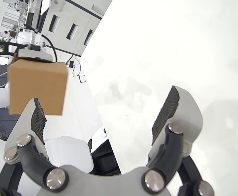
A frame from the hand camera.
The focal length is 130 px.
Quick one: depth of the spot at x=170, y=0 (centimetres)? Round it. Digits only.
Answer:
38
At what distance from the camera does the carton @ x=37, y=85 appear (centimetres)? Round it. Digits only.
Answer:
19
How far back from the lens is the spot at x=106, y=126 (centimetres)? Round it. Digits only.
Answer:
54
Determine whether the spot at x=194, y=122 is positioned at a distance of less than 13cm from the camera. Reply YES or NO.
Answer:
YES
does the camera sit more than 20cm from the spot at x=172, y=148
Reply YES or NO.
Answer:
NO
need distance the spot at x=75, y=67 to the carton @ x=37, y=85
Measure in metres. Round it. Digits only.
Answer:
2.31
